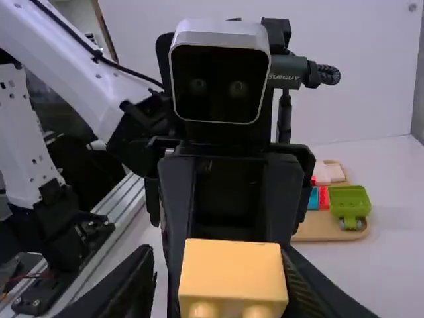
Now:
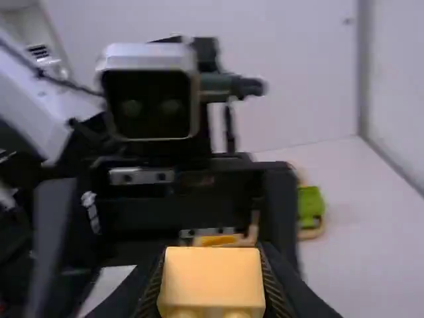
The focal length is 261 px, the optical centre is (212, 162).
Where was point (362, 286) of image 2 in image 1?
[409, 297]
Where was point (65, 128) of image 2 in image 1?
[119, 110]
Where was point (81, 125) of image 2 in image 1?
[133, 108]
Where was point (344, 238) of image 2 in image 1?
[390, 243]
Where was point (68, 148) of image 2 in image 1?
[121, 130]
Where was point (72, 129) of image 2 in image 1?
[125, 111]
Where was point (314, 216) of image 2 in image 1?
[357, 218]
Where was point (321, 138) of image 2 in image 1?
[368, 136]
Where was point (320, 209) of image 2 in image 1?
[365, 210]
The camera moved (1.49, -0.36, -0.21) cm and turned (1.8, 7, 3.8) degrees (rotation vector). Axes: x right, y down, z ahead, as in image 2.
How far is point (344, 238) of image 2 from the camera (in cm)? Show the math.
In image 1: (390, 243)
Lens distortion: small
With the camera's turn undone = (390, 243) rotated by (-1.8, -7, -3.8) degrees = (353, 236)
Shift in x = 353 − 344 = 9 px, too small to triangulate
Depth by eye ≈ 43.8 cm
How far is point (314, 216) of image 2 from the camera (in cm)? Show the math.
In image 1: (357, 218)
Lens distortion: small
With the camera's turn undone = (357, 218) rotated by (-1.8, -7, -3.8) degrees = (322, 215)
Shift in x = 322 − 314 = 8 px, too small to triangulate
Depth by eye ≈ 47.0 cm
